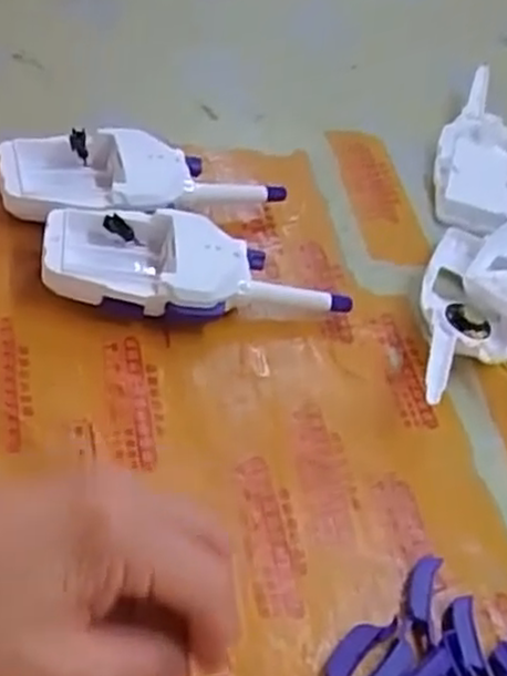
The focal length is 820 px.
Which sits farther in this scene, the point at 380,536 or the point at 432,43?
the point at 432,43

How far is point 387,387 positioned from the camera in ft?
1.478

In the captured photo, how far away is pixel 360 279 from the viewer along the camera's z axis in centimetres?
50.4

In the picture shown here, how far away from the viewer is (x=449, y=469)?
423mm

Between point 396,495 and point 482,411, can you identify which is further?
point 482,411

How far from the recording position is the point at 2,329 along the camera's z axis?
0.417m

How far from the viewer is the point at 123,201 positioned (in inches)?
18.05

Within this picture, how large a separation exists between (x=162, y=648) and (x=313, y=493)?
143 millimetres

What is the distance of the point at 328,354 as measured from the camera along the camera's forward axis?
1.515 ft

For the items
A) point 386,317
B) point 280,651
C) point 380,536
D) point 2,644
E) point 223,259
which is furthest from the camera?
point 386,317

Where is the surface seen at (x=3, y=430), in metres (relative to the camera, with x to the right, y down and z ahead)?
(-0.119, 0.044, 0.382)

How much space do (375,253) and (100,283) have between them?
0.609ft

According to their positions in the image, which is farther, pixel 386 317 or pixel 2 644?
pixel 386 317

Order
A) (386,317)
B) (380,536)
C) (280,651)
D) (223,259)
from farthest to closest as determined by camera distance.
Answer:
(386,317) > (223,259) > (380,536) > (280,651)

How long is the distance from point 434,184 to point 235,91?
8.20 inches

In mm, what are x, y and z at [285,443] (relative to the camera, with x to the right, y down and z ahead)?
(15, 52, 410)

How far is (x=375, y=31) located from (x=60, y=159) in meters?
0.378

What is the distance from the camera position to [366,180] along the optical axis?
0.557 metres

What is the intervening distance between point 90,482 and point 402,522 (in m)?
0.192

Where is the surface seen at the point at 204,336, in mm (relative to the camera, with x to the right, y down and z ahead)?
(-27, -1, 450)

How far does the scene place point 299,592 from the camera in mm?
362

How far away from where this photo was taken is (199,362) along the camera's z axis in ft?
1.431

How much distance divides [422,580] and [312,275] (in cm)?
19.3
